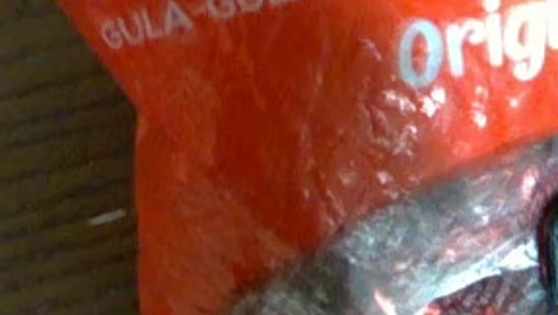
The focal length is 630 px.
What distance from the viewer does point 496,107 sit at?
0.238 feet

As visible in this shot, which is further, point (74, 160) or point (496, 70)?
point (74, 160)

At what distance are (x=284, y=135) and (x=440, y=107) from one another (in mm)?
18

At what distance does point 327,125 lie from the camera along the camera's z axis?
72 mm

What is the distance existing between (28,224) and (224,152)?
3.8 centimetres

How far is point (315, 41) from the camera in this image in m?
0.069

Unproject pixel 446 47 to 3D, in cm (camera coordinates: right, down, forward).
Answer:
(1.8, -1.2, 7.0)

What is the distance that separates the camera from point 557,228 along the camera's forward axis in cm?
8.1

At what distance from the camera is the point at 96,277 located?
3.82 inches

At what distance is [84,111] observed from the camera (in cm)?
9.4

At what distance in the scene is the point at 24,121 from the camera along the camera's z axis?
0.304 feet

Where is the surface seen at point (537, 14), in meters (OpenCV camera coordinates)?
(0.029, -0.016, 0.070)

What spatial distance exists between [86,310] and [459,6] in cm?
6.9

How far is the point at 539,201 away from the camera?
3.16 inches

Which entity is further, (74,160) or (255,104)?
(74,160)

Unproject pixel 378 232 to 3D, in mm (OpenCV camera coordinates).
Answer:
(12, 9, 76)

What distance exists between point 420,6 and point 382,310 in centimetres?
3.9

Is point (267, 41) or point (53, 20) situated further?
point (53, 20)

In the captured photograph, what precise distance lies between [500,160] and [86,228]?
0.060m

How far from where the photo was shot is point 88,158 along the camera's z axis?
0.095 m

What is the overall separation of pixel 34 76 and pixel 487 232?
0.219 feet
